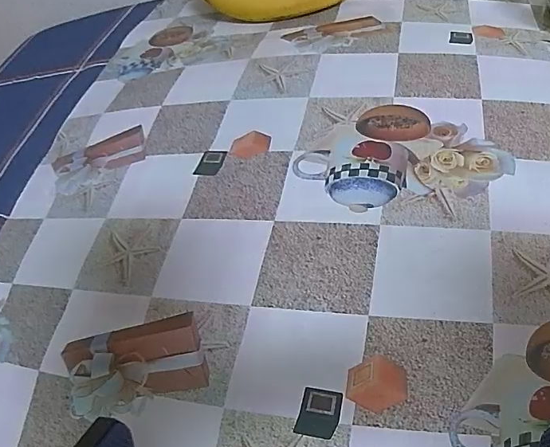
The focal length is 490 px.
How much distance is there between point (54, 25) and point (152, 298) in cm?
58.7

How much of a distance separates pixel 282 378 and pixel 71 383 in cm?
13.2

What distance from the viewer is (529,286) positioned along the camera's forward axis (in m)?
0.24

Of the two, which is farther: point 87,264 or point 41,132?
point 41,132

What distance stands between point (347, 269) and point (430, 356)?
7.0 centimetres

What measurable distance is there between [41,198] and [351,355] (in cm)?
29.8

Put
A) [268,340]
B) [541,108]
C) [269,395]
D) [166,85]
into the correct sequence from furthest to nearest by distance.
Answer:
[166,85] > [541,108] > [268,340] > [269,395]

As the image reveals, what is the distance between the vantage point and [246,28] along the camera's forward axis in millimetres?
485

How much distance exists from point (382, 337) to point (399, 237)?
0.212 ft

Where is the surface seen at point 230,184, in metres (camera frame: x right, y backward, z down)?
(-0.031, -0.339, -0.027)

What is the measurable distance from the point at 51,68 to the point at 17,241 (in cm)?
29.9

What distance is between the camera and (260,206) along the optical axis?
0.32 metres

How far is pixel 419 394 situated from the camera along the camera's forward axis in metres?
0.22

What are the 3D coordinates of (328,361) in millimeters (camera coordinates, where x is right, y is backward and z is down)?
(26, -240, 70)

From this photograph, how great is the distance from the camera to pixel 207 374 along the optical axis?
252 mm

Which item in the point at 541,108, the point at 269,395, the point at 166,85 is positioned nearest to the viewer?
the point at 269,395

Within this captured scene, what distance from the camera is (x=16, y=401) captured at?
269 millimetres

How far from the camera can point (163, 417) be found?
0.24m

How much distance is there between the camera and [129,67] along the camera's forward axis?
0.49 metres

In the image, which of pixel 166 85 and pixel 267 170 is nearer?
pixel 267 170

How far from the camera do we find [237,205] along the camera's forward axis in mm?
325

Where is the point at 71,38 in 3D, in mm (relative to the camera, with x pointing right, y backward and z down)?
(-285, -606, -260)

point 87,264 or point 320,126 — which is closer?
point 87,264
